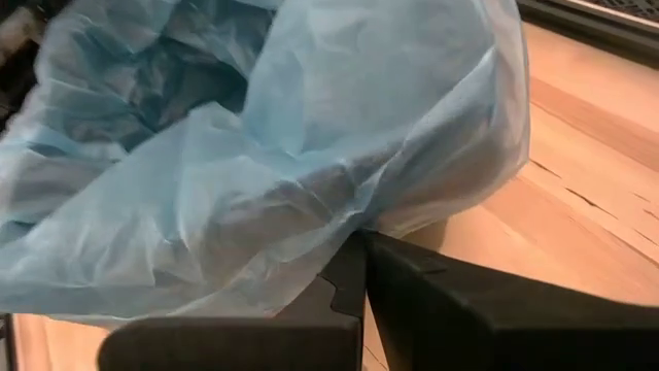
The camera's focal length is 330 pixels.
Query: Say the depth of the surface at column 549, row 81.
[a] 21.4 inches
[b] 12.3 inches
[c] 7.1 inches
Result: [b] 12.3 inches
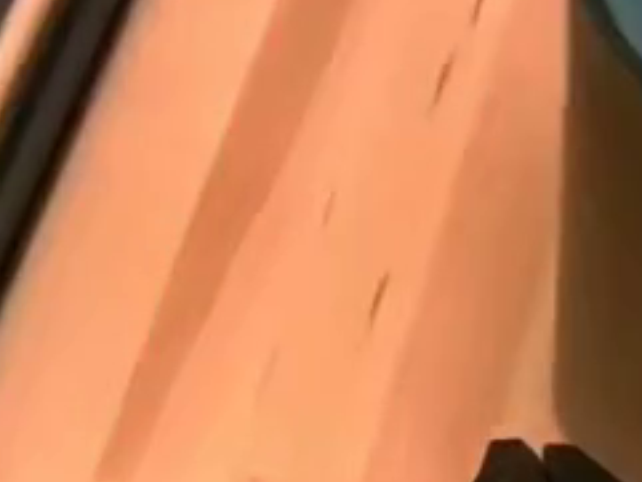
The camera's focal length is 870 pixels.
Query: Say the depth of the surface at column 99, row 102.
[a] 64.0 inches
[b] 29.9 inches
[c] 6.6 inches
[d] 14.0 inches
Result: [d] 14.0 inches
